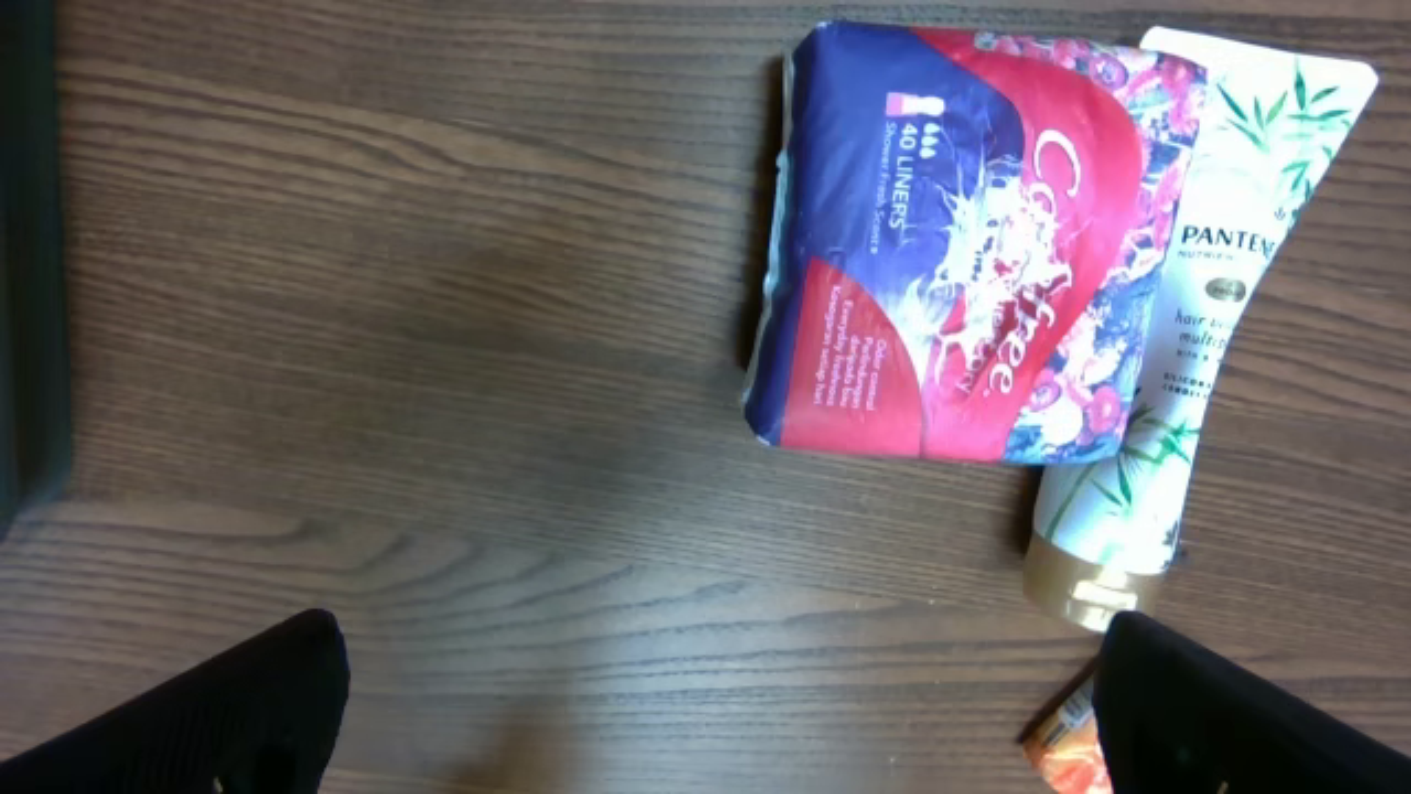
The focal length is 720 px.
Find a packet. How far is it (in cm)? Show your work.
Pixel: (986, 155)
Edges: (775, 223), (1158, 271)
Size in pixels = √((1158 − 775)² + (271 − 223)²) = 386 px
Physical size ≈ 11.9 cm
Distance = focal length × physical size / size in pixels = 720 × 11.9 / 386 = 22.2 cm
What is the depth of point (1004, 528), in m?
0.306
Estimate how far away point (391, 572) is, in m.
0.300
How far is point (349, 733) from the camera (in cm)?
31.9
